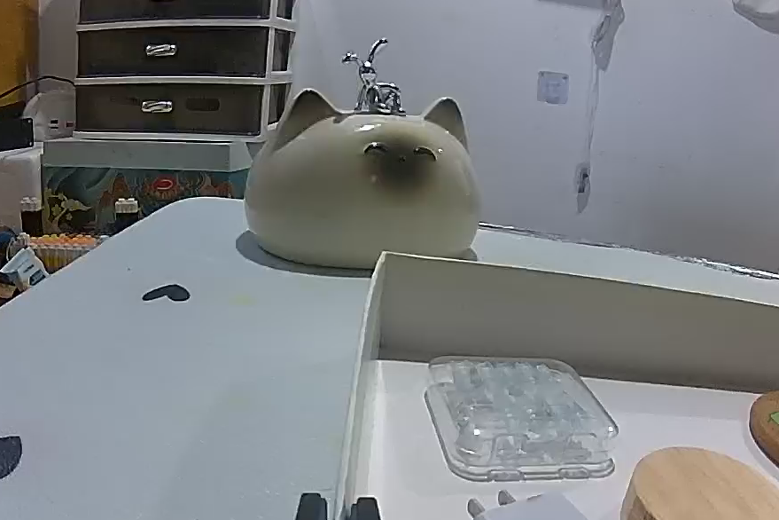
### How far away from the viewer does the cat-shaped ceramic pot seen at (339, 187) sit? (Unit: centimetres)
It's 43.3 cm away.

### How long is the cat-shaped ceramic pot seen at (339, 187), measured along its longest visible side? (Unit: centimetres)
It comes to about 16.5 cm.

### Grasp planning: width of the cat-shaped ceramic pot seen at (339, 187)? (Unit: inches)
Around 4.3 in across.

